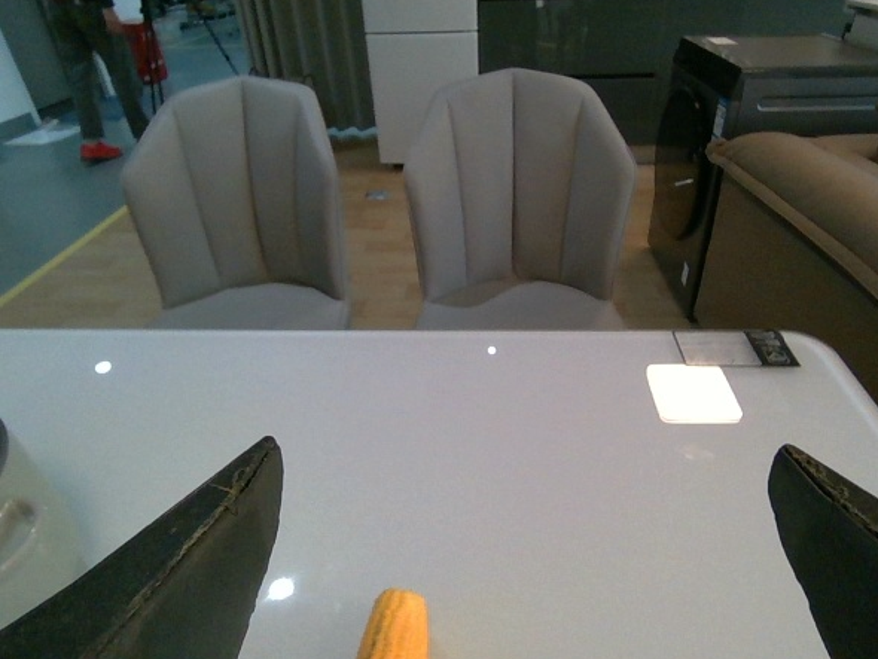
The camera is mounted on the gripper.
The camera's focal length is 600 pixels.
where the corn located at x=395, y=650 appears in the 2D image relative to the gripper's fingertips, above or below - below
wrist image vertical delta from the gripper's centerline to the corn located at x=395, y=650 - 0.279 m down
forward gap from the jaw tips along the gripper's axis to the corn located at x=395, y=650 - 0.137 m
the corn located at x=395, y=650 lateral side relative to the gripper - left
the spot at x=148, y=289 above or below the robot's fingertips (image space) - above
